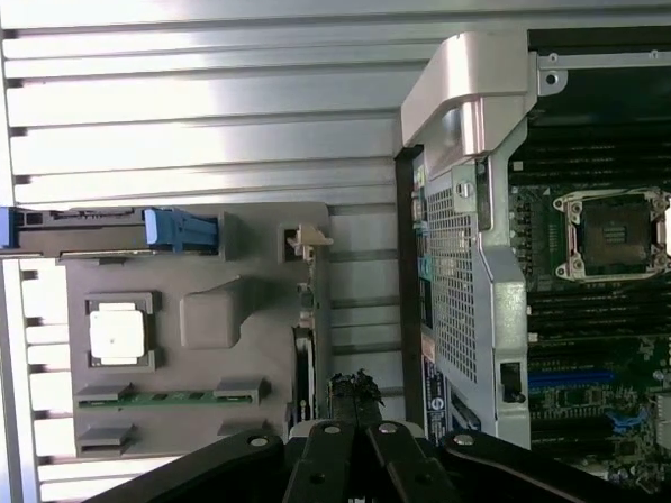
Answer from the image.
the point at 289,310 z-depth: 37.1cm.
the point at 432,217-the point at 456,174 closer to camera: The point at 456,174.
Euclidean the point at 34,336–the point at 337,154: 29.9cm.
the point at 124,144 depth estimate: 36.9cm.
